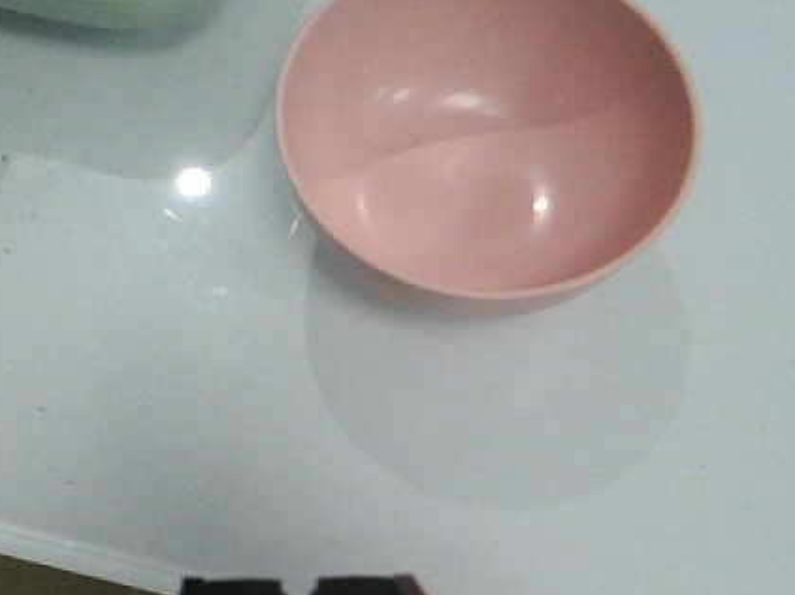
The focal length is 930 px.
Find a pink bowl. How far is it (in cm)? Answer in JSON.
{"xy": [486, 123], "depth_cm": 35.0}
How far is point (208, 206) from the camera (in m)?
0.354
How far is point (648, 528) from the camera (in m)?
0.311
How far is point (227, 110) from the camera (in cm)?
36.9
